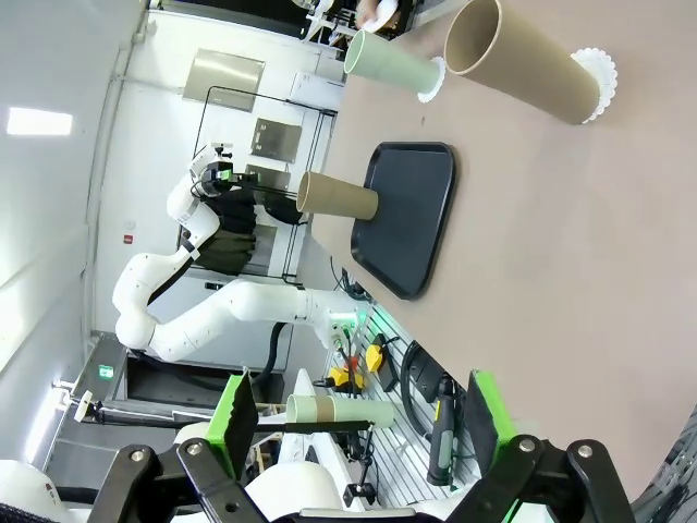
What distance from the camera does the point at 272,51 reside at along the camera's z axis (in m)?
3.93

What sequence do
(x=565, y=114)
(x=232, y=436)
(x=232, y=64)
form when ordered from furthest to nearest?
1. (x=232, y=64)
2. (x=565, y=114)
3. (x=232, y=436)

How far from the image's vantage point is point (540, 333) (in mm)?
390

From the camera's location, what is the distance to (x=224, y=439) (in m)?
0.10

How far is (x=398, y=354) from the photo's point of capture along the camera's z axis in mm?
941

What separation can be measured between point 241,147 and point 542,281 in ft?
14.05

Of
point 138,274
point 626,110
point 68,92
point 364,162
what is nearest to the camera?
point 626,110

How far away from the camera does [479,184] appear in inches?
20.45

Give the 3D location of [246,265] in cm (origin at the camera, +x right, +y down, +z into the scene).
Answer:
(-121.3, -10.5, 454.3)

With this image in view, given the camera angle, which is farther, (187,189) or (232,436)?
(187,189)

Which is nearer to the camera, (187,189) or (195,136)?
(187,189)

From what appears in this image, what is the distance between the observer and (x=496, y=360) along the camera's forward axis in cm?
44.7

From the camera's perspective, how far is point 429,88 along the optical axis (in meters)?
0.67

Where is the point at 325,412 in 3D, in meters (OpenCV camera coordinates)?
(-0.055, 0.306, 0.841)

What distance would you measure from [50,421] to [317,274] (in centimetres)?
313.5

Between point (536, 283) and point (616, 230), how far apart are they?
0.381 feet

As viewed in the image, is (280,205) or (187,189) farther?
(280,205)

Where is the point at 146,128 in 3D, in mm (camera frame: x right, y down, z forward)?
(-2263, -1626, 3792)

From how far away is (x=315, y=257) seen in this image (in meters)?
4.28

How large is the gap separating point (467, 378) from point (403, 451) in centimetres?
45.2

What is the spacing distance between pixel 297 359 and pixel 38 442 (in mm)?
2882

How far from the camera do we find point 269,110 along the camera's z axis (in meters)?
4.14

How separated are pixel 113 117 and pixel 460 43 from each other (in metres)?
4.49
